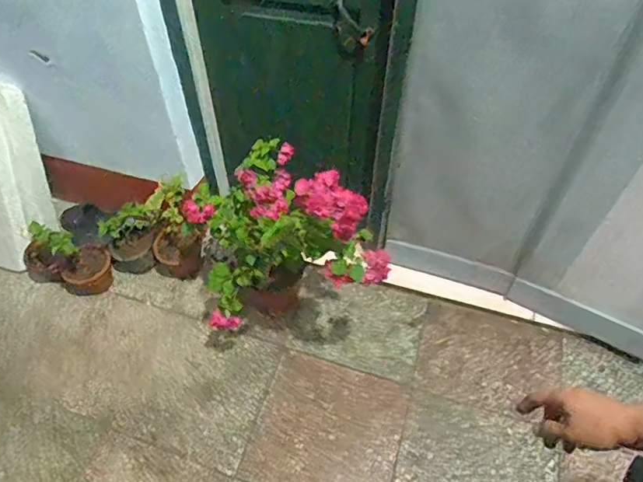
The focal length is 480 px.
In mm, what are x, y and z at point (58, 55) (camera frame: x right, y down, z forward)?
(-770, -544, 1336)

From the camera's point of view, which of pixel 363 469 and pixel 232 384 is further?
pixel 232 384

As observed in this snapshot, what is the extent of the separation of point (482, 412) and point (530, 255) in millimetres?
492

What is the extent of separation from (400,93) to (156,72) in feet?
2.163

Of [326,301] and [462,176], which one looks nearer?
[462,176]

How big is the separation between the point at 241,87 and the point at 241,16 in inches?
9.20

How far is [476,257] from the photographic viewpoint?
1.576 m

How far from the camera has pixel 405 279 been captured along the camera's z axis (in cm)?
168.4

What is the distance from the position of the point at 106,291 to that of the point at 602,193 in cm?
156.0

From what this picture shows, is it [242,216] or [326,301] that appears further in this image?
[326,301]

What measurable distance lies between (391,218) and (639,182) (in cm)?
64.8

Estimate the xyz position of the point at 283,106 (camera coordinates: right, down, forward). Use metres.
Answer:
(-0.120, -0.415, 1.462)

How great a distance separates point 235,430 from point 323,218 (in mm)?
785

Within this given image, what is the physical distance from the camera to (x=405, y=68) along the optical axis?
1.171m

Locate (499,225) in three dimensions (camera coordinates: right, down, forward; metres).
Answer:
(0.528, -0.045, 1.479)

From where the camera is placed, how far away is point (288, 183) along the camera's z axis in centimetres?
120.3

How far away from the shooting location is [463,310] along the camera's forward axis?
1.602 metres

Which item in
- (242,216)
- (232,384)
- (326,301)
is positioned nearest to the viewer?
(242,216)

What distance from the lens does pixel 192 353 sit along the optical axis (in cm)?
150.6

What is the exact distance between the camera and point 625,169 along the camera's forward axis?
123.3 cm

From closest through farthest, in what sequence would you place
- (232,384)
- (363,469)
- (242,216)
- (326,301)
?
(242,216), (363,469), (232,384), (326,301)

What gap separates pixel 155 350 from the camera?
4.970 feet

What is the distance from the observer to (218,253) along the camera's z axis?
163.8cm
